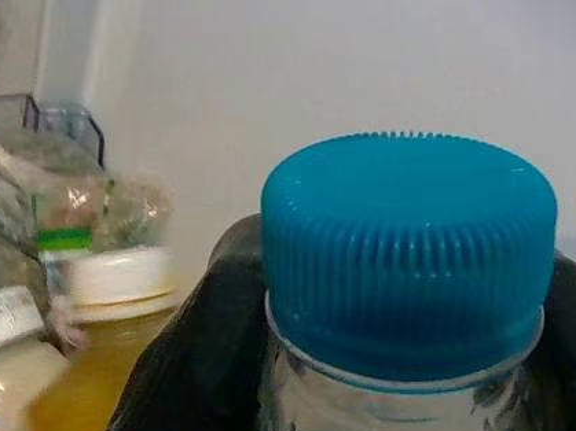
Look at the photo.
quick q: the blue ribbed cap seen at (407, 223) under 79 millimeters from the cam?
yep
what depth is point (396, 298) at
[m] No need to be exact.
0.06 meters or so.
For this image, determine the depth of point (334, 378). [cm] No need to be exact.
The depth is 6 centimeters.
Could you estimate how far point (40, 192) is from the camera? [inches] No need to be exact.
That's 11 inches.
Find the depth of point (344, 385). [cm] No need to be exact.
6 centimeters, roughly.
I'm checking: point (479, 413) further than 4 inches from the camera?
nope
